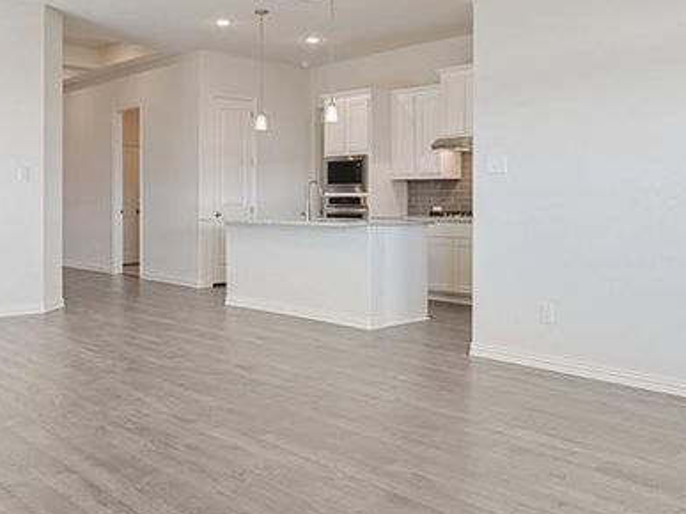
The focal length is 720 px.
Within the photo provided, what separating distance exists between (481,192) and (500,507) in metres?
2.69

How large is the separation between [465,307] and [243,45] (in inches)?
160

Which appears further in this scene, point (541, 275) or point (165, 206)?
point (165, 206)

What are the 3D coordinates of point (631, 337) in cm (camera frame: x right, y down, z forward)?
(169, 46, 428)

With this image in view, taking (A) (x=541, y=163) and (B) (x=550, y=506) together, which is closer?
(B) (x=550, y=506)

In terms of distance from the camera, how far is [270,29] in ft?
25.3

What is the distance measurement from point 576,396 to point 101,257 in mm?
7873

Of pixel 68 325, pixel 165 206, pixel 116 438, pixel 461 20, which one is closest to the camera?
pixel 116 438

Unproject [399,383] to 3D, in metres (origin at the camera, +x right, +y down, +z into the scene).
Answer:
(0.33, 0.73, 4.30)

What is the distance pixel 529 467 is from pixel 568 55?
2.62 m

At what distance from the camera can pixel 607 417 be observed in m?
3.68

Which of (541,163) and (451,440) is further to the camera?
(541,163)

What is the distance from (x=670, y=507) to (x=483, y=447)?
809 millimetres

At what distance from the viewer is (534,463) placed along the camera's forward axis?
3045 millimetres

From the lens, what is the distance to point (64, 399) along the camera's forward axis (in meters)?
3.90

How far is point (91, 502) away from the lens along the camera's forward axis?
103 inches

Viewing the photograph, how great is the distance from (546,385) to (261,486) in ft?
6.93

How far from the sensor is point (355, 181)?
9.03 metres

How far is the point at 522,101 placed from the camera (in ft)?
15.3

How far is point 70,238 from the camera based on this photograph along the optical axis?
10.9 m

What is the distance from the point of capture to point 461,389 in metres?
4.19

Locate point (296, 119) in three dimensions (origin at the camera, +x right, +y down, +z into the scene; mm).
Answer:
(-636, -1911, 9738)

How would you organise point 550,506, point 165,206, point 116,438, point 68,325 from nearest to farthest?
point 550,506, point 116,438, point 68,325, point 165,206
